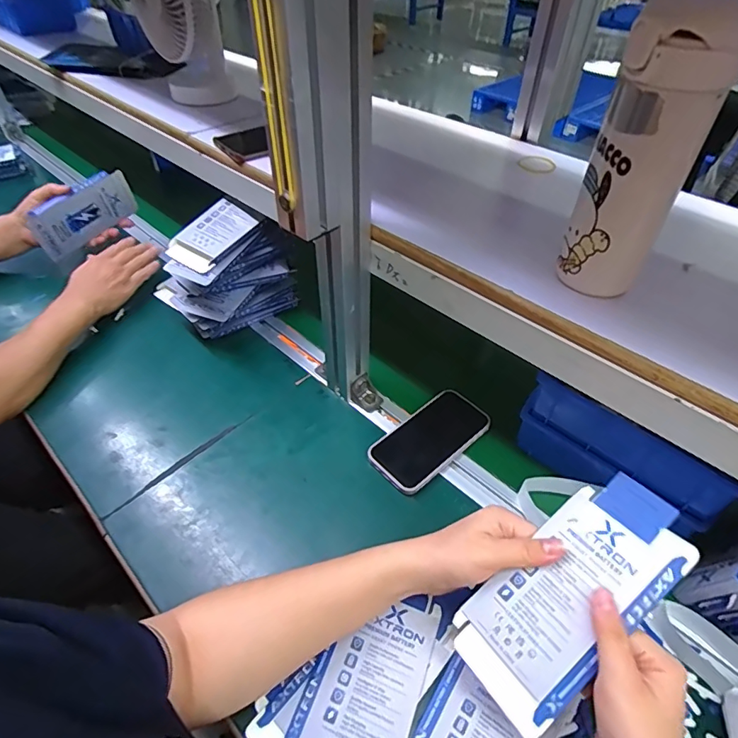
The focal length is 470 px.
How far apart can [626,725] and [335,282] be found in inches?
16.26

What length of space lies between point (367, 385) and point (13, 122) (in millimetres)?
1316

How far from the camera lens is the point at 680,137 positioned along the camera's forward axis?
0.30 meters

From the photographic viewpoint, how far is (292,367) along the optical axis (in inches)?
25.45

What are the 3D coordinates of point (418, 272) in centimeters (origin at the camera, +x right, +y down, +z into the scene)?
(4.7, -9.3, 45.5)

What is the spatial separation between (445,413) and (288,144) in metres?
0.35

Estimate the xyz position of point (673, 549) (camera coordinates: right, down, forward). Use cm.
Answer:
(22.1, 13.1, 34.3)

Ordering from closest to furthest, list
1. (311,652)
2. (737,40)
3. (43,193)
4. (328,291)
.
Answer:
(737,40)
(311,652)
(328,291)
(43,193)

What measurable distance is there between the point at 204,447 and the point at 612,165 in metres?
0.49

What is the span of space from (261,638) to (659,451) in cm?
38.4

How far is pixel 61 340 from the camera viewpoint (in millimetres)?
631

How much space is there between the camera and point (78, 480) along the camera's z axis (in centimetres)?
53.0

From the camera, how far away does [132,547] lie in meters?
0.48

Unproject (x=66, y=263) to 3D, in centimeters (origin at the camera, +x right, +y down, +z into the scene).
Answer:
(-50.7, -17.8, 79.2)

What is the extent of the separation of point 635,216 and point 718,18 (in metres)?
0.11

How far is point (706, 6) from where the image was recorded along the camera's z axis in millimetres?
262

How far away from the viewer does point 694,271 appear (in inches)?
16.45

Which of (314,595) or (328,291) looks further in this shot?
(328,291)

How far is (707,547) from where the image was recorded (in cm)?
45.1

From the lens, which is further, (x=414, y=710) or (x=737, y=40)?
(x=414, y=710)

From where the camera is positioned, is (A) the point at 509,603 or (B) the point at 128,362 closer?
(A) the point at 509,603

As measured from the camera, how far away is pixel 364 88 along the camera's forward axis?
37.3 cm

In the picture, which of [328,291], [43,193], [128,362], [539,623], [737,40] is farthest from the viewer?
[43,193]
